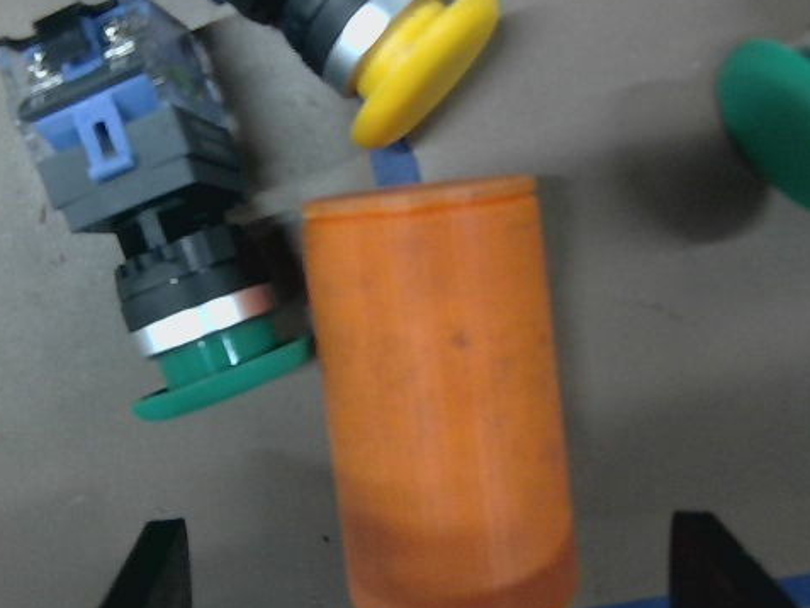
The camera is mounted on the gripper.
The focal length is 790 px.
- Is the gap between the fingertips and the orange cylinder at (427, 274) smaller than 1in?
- no
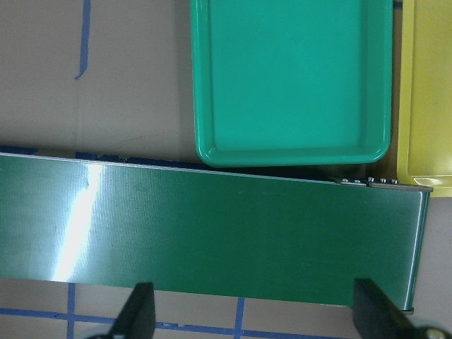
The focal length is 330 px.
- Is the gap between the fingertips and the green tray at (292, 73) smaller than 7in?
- no
